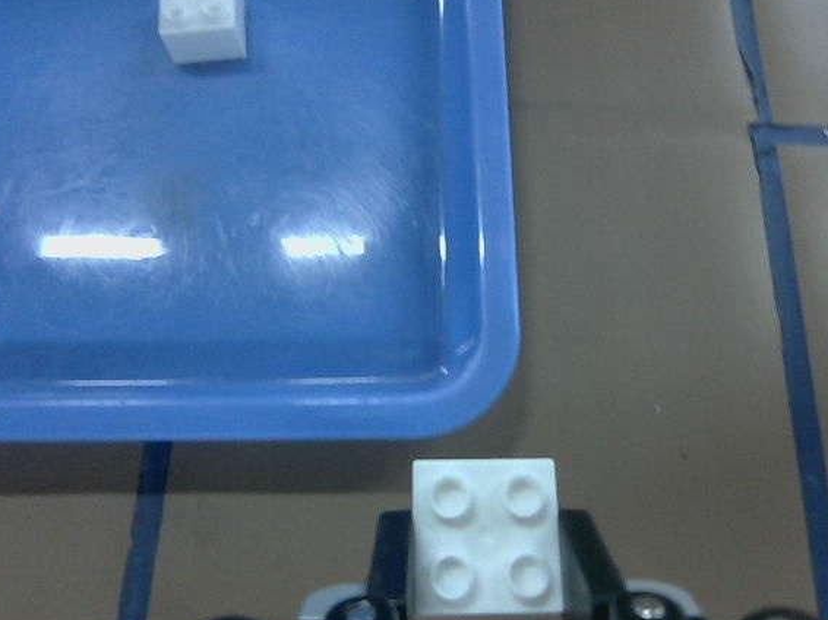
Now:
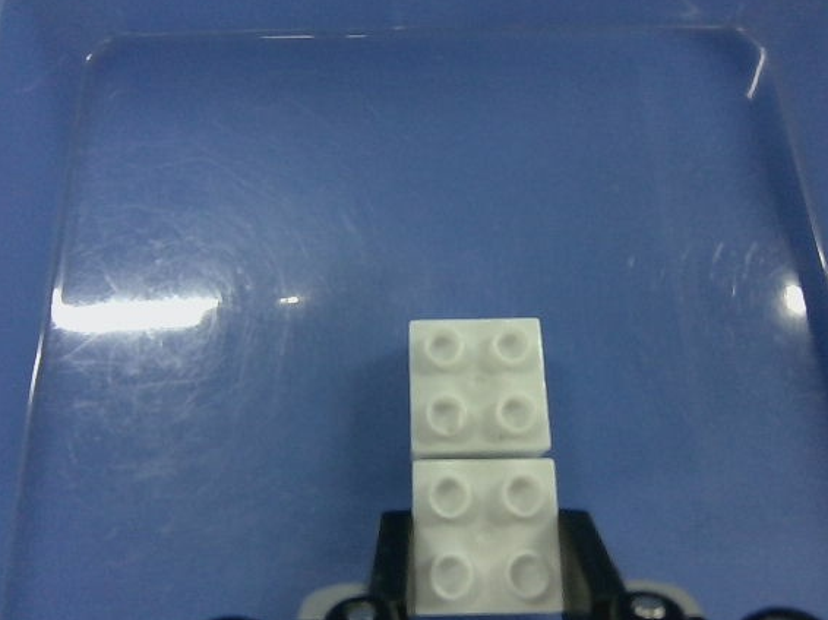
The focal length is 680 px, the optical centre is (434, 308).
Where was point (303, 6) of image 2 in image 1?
out of view
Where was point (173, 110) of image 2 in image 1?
out of view
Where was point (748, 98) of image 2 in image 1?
out of view
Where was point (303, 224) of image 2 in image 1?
out of view
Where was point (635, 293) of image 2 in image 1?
out of view
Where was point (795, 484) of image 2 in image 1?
[394, 81]
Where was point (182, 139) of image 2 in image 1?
out of view
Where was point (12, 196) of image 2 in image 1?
out of view
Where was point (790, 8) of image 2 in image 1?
out of view
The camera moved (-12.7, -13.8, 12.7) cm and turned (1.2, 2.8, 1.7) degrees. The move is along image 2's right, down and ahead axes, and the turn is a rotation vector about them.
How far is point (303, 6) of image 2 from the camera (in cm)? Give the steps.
In image 1: out of view, so can't triangulate
Depth ≈ 21.4 cm
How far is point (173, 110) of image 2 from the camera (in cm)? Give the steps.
In image 1: out of view, so can't triangulate
Depth ≈ 20.7 cm
